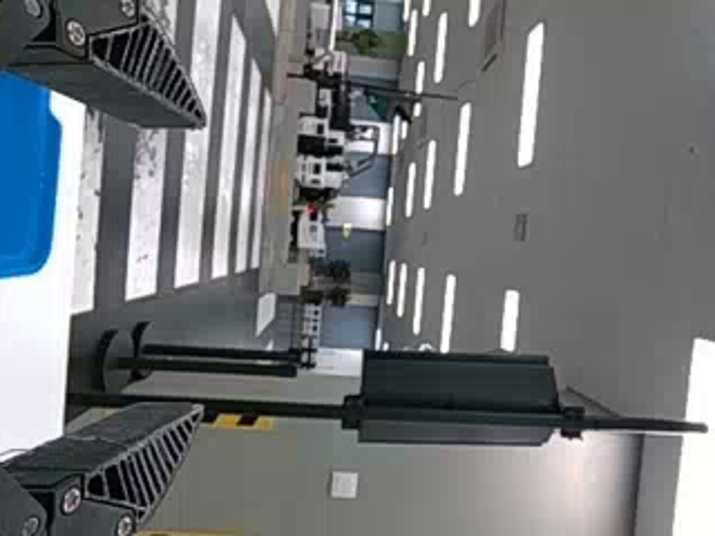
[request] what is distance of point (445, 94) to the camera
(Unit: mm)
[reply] Around 7106 millimetres.
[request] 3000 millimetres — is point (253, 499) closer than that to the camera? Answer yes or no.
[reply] Yes
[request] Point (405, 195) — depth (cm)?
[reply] Roughly 912.7 centimetres from the viewpoint.
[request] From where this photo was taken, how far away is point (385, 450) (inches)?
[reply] Somewhere near 89.7 inches.
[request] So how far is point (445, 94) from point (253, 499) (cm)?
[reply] Roughly 633.1 centimetres in a straight line.
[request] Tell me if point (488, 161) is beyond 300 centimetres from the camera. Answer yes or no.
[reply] Yes
